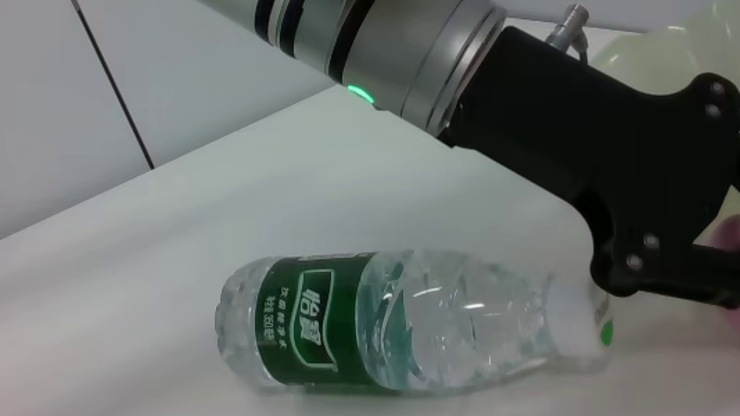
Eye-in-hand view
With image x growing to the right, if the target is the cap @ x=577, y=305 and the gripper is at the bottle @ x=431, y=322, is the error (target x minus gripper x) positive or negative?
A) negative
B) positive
B) positive
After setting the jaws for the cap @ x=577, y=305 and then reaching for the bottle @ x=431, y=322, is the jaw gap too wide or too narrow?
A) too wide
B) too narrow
B) too narrow
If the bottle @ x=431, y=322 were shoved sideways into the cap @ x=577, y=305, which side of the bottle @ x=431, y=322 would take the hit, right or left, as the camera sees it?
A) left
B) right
B) right
